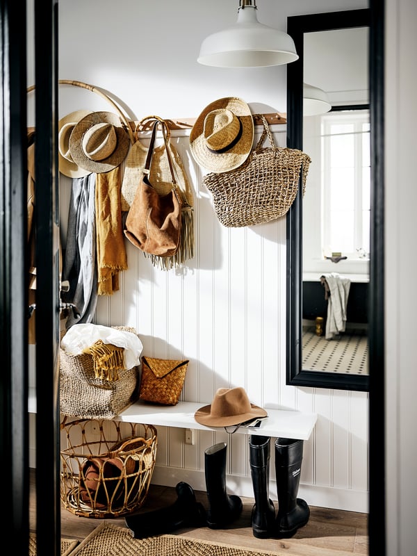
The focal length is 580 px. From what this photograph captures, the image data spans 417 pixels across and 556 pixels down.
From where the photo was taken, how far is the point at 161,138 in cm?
280

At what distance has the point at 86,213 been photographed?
9.49 ft

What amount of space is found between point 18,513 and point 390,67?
1.14 metres

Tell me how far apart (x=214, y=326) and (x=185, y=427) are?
52cm

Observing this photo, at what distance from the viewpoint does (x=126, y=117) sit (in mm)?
2852

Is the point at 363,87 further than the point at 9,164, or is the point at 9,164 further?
the point at 363,87

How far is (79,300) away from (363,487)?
5.34ft

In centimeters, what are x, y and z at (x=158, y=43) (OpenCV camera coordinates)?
(-24, -114, 281)

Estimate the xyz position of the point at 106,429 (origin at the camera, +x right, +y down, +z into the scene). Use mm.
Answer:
(-527, 782, 2992)

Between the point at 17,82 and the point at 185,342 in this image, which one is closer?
the point at 17,82

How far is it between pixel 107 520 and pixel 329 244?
159 cm

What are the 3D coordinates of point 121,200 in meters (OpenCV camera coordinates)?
(-0.43, -0.38, 2.85)

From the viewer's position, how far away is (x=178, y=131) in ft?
9.18

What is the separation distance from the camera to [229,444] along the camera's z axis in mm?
2811

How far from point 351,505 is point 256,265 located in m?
1.19

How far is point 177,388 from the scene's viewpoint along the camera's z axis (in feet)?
9.04

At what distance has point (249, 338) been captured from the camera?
277 centimetres

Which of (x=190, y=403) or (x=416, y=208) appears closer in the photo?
(x=416, y=208)

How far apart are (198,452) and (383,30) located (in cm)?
229

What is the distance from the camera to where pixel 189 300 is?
2.86m

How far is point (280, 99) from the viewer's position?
8.61ft
